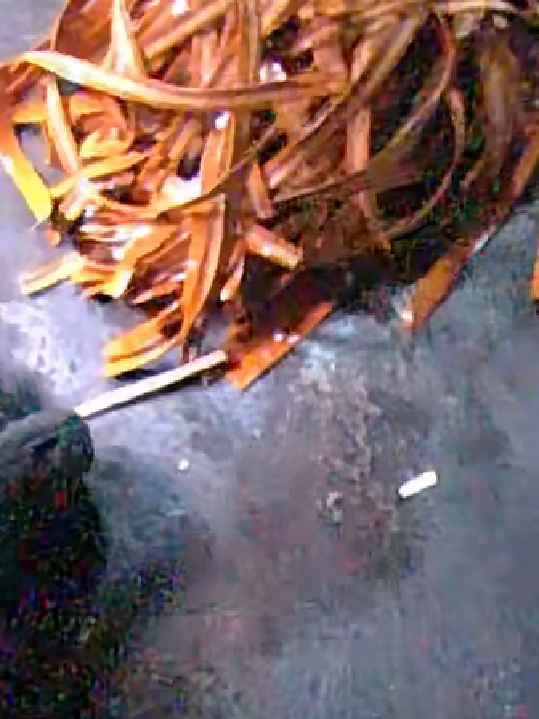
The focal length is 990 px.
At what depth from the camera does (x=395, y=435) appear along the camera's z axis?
24.11 inches

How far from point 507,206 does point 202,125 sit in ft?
0.710

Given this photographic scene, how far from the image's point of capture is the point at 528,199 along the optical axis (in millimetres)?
675

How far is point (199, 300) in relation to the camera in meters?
0.628

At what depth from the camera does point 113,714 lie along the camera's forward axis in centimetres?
55.0

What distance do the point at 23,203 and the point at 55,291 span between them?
8.1 centimetres

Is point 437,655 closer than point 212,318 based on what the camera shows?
Yes

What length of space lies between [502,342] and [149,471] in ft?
0.790

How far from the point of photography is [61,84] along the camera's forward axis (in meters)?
0.683

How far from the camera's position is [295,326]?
2.055ft

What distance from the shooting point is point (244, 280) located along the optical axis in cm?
61.6

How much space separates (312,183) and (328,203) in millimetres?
16

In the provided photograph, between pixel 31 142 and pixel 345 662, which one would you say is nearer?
pixel 345 662

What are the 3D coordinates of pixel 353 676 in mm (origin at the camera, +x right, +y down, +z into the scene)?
(46, 173, 558)

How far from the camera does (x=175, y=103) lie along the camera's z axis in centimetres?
60.3

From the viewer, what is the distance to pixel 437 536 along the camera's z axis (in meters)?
0.586

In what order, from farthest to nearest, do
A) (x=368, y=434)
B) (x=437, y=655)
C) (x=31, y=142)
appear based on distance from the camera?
(x=31, y=142), (x=368, y=434), (x=437, y=655)

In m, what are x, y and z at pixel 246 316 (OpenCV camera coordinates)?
(-0.015, -0.027, 0.625)

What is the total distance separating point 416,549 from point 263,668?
0.357 ft

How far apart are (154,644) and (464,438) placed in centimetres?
21.9

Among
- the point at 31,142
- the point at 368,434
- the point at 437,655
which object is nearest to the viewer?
the point at 437,655

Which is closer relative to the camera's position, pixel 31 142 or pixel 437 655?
pixel 437 655

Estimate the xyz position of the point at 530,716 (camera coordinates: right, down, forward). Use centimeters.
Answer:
(13.8, 18.8, 53.9)
